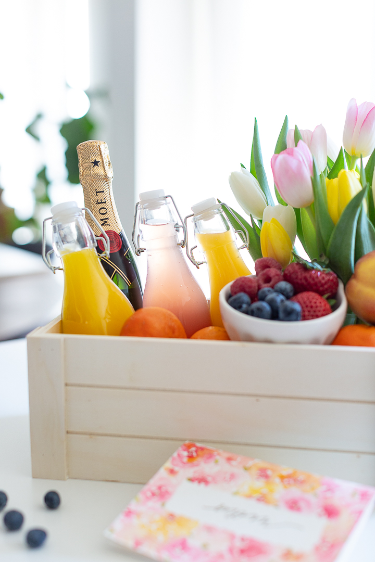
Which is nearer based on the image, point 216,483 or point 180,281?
point 216,483

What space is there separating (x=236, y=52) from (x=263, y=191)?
101cm

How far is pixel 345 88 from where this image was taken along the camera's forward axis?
135cm

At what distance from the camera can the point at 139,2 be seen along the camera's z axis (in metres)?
1.53

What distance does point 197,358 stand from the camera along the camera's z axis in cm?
45

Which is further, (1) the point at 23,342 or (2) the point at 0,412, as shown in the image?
(1) the point at 23,342

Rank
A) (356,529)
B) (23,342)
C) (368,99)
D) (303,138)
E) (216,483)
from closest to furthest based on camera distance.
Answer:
1. (356,529)
2. (216,483)
3. (303,138)
4. (23,342)
5. (368,99)

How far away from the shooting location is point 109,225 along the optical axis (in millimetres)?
694

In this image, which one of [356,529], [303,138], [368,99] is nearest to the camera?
[356,529]

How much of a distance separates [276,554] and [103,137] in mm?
1606

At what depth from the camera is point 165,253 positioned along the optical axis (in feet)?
2.06

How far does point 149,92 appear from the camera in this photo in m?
1.60

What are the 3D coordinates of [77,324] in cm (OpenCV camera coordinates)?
(-14, 5, 55)

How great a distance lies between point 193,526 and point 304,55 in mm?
1392

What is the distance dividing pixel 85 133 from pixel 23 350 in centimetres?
97

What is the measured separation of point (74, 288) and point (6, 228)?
0.77 meters

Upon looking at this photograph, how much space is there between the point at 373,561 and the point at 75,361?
326mm

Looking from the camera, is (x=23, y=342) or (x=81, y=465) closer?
(x=81, y=465)

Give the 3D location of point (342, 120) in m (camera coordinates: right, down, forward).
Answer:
(0.48, -0.49, 1.37)

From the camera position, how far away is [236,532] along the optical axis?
347 millimetres

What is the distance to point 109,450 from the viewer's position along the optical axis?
0.48 m

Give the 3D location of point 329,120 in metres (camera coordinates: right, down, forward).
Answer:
(0.44, -0.50, 1.37)

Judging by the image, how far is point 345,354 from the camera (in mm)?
424
